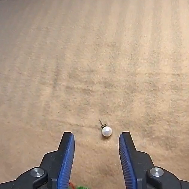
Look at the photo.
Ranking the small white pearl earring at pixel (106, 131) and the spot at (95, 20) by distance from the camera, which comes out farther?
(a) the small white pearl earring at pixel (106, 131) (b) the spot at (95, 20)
b

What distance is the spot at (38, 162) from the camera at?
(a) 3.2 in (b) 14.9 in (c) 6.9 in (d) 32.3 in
c

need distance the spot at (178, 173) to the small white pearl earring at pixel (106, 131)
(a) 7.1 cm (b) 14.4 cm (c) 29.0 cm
a

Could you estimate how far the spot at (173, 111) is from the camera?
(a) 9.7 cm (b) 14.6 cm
b

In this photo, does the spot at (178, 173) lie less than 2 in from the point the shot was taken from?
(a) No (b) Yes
a

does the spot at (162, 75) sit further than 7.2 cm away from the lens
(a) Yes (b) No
a

